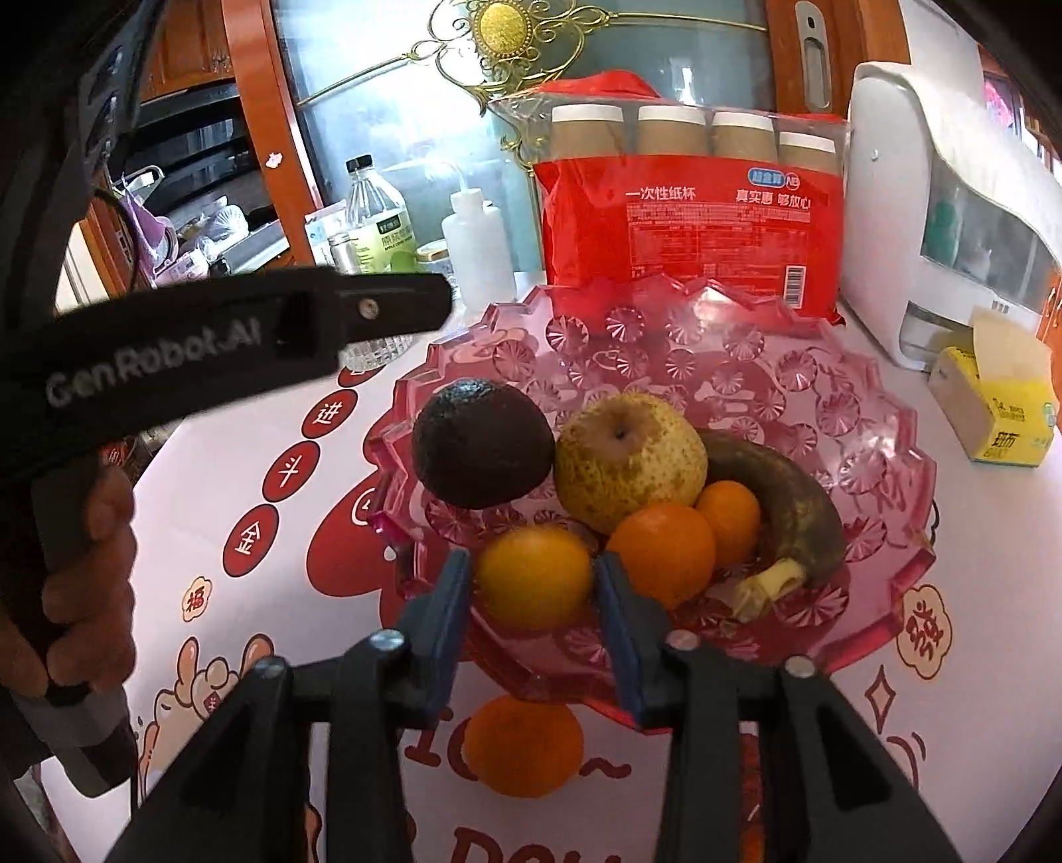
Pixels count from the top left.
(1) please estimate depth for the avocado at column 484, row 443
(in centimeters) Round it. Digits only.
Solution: 15
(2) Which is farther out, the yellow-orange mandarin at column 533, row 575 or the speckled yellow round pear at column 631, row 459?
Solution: speckled yellow round pear
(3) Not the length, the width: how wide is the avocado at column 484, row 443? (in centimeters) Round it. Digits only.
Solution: 6
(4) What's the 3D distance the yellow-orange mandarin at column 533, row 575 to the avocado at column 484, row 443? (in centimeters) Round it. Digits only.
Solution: 6
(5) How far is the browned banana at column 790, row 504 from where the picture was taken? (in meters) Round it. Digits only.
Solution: 0.14
